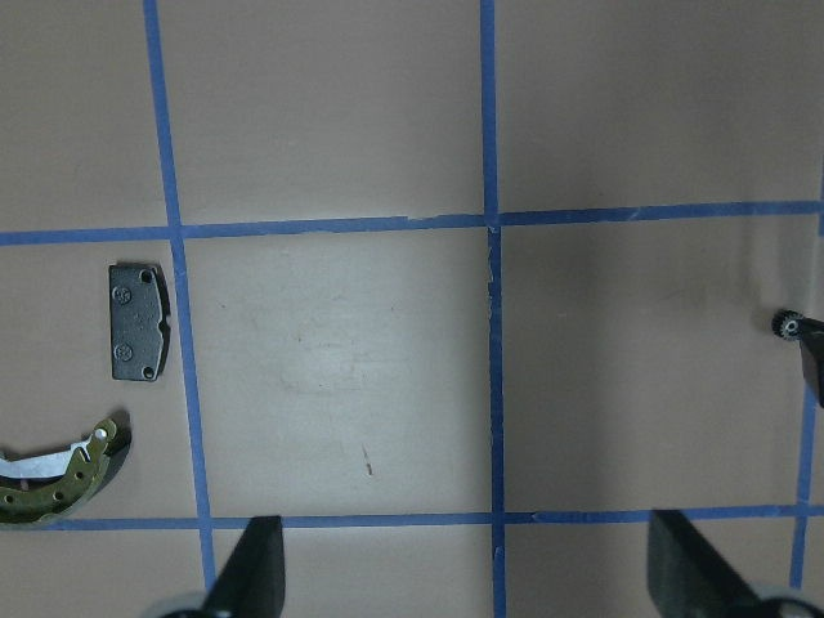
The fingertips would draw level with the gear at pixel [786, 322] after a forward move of 290 mm.
